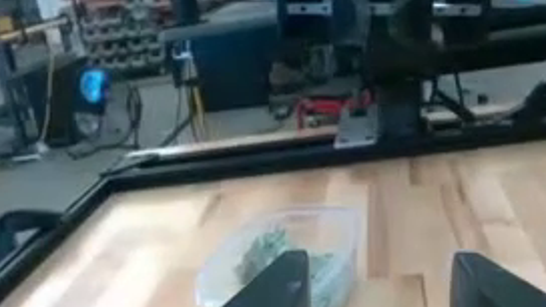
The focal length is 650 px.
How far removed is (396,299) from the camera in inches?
14.35

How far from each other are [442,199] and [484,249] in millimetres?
72

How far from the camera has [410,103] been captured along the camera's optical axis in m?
0.586

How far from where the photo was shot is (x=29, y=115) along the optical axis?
3.426m

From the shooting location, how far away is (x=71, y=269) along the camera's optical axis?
0.472m

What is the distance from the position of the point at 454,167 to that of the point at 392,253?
126mm

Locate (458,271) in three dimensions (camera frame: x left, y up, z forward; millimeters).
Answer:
(-29, -18, 97)

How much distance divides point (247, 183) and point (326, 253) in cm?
15.8

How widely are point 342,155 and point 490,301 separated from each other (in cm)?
46.7

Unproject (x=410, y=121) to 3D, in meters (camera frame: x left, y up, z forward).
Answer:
(-0.126, 0.029, 0.584)

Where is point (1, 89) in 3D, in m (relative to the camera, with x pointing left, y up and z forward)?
(1.355, 0.320, 3.372)

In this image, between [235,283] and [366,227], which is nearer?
[235,283]

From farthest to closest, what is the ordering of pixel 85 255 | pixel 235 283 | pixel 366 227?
pixel 85 255
pixel 366 227
pixel 235 283

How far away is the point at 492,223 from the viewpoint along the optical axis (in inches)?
16.44

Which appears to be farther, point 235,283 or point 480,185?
point 480,185

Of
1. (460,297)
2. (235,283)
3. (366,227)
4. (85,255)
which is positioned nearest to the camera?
(460,297)

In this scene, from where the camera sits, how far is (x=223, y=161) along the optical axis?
0.599 m

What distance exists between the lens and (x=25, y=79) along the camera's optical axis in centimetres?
329.1

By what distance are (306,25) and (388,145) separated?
12.4 centimetres

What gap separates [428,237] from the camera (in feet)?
1.369

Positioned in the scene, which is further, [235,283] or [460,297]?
[235,283]

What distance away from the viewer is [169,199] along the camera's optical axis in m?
0.553

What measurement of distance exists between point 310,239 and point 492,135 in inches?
7.82
